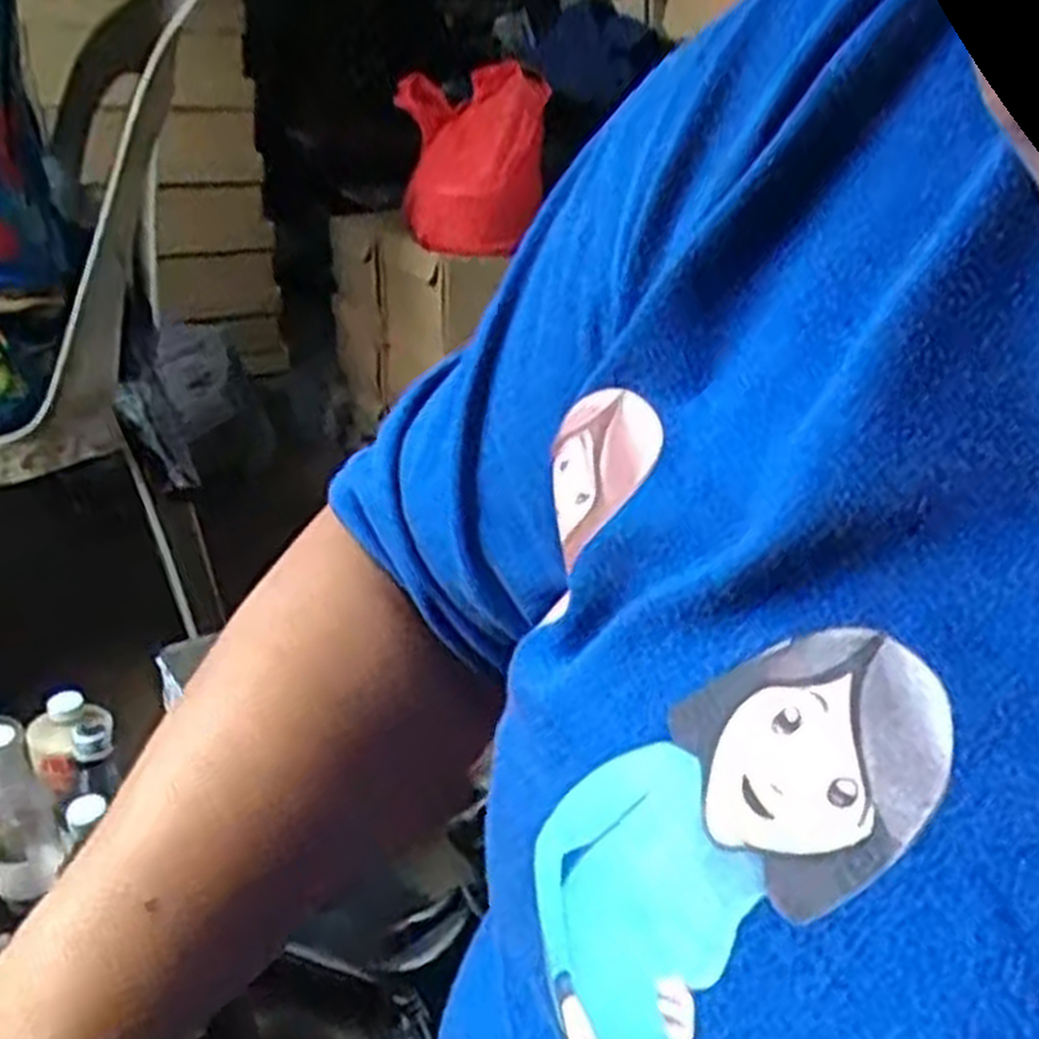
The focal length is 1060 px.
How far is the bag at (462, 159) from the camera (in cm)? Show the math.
Opposite edges: (483, 65), (483, 258)
Physical size: about 20.7 cm
Size in pixels = 258 - 65 = 193 px
Depth = focal length * physical size / size in pixels = 1060 * 20.7 / 193 = 113.7 cm
